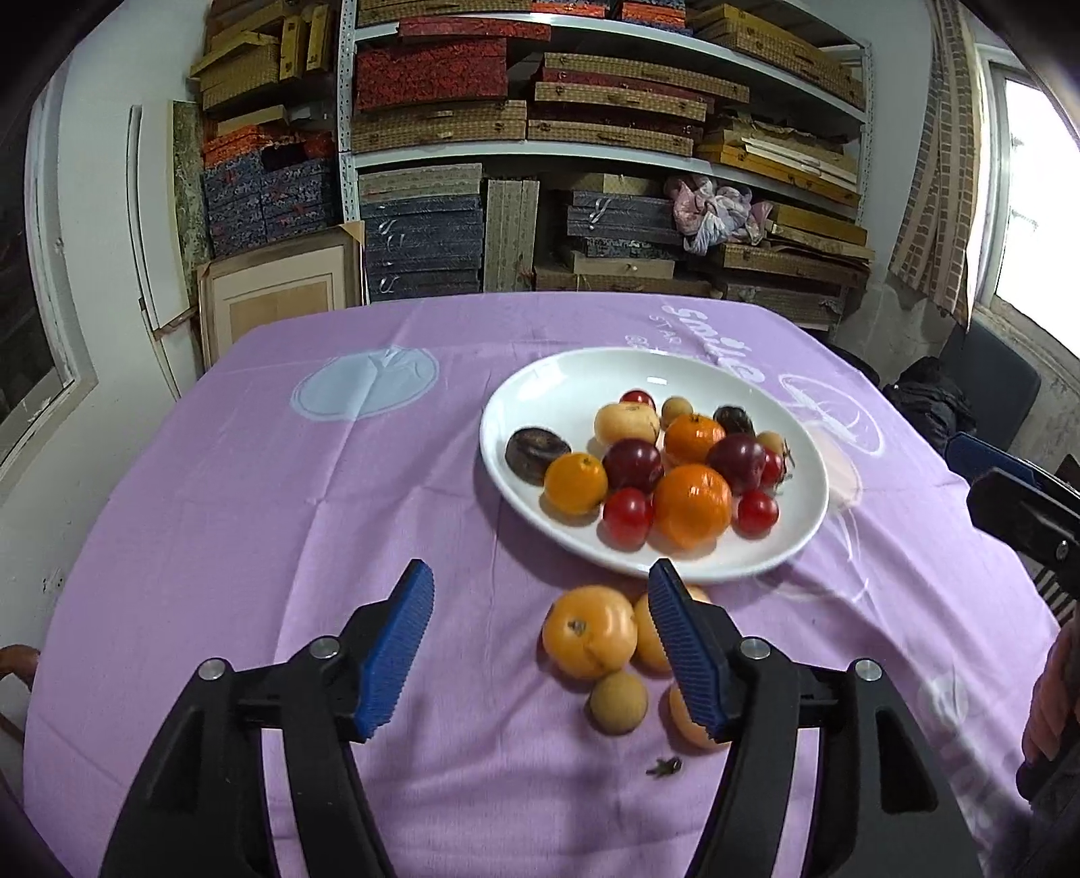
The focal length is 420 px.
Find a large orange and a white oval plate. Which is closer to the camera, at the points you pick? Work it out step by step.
Large orange: pixel (692, 498), depth ~ 21.8 cm
White oval plate: pixel (560, 392), depth ~ 35.2 cm
Comparison: 21.8 < 35.2
Closer to the camera: large orange
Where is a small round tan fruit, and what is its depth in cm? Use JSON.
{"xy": [620, 696], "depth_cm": 15.7}
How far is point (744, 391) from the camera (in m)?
0.35
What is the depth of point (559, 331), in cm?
50.9
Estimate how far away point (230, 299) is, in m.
1.02
